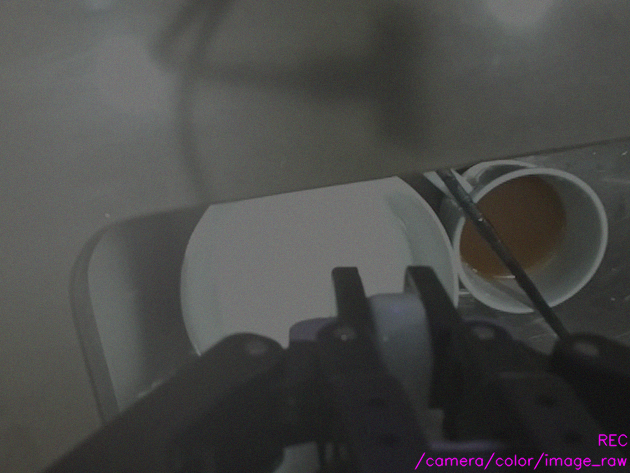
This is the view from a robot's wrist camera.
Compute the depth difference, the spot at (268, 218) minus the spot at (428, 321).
21.3 cm
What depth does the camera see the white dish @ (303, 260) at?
36.2 cm
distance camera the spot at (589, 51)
22.5 cm
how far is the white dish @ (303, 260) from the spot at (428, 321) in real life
22.2 cm
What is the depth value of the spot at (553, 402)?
10.0 cm
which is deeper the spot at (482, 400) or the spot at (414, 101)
The spot at (414, 101)
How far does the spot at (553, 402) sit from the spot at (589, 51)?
16.5 cm
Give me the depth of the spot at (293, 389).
12.2 cm
